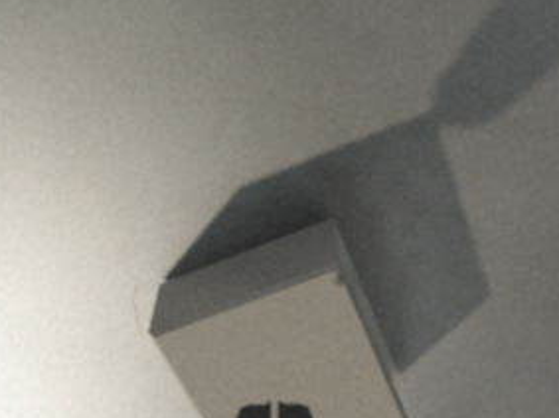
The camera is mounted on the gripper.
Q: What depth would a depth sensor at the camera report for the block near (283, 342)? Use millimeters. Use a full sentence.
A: From the lens, the block near (283, 342) is about 156 millimetres away.
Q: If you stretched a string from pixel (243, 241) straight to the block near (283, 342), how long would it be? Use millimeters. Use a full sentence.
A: Pixel (243, 241) and the block near (283, 342) are 27 millimetres apart.
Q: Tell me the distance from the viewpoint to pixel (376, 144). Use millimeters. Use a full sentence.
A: The camera's distance to pixel (376, 144) comes out to 163 millimetres.
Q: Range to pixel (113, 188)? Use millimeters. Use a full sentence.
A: Pixel (113, 188) sits 166 millimetres from the camera.
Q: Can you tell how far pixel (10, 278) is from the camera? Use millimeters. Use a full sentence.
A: Pixel (10, 278) appears at a camera distance of 174 millimetres.
